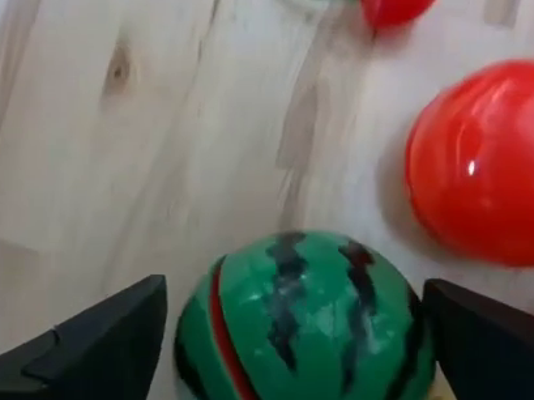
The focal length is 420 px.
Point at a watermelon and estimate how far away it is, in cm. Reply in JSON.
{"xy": [300, 327], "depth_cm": 8.4}
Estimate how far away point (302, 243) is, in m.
0.10
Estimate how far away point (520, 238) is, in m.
0.10
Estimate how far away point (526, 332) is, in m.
0.07
